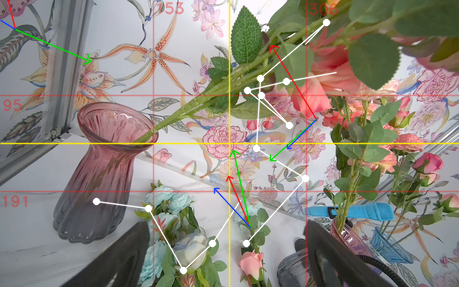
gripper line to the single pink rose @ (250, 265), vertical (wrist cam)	Down 0.310 meters.
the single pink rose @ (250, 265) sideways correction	Right 0.053 meters.
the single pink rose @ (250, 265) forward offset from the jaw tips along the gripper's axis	0.141 meters.
